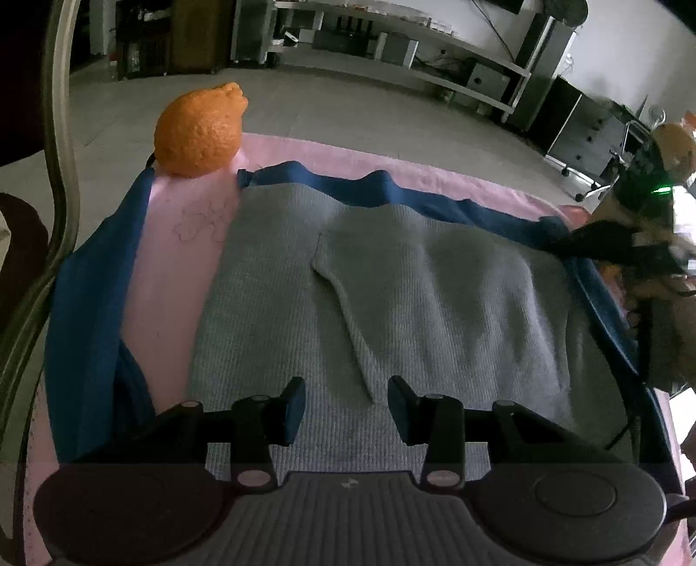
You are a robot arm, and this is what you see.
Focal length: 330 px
> How far is point (187, 304) from where the picture was taken? I need it in mm. Leave out the unit.
220
> How far is point (201, 173) from where the picture was taken? I need it in mm. Leave out the unit.
292
> How far is point (98, 171) from where the picture was taken? I need it in mm. Leave out the unit.
853
> How far is point (344, 322) from where the picture was taken? I need it in mm. Leave out the unit.
237
> How far is point (529, 355) from where the picture was taken? I need it in mm. Leave out the unit.
256
> How far is point (207, 348) from where the picture was taken? I need it in mm. Leave out the unit.
196
> Say the depth of point (408, 321). I need it in mm. Leave out the unit.
248
> Distance from point (408, 321) to point (201, 173)? I need it in mm. Leave out the unit.
254
